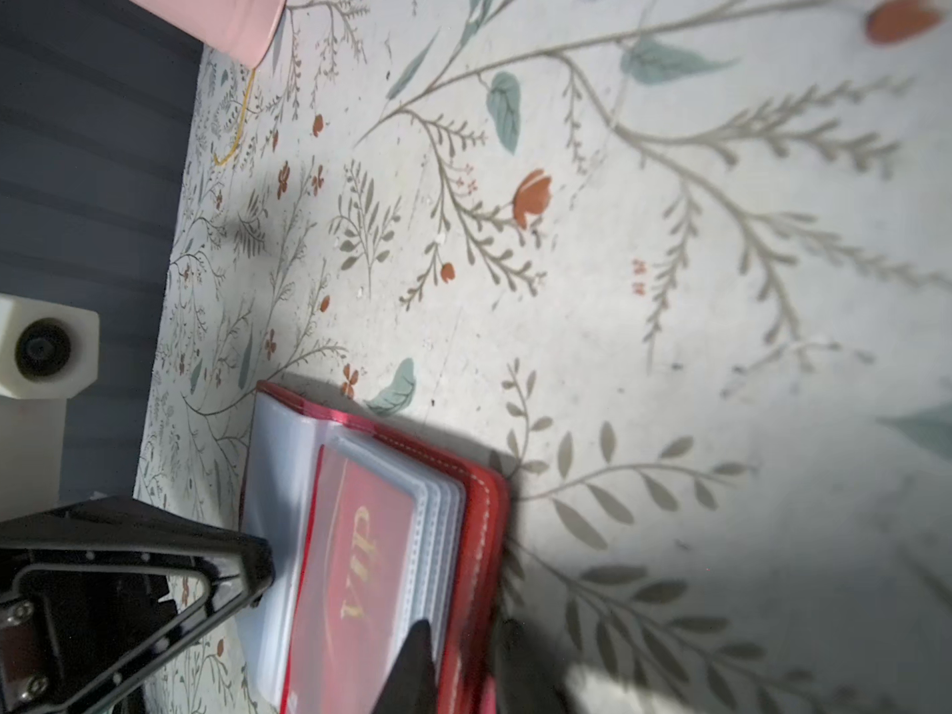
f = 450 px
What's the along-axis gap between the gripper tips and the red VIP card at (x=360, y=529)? about 2 cm
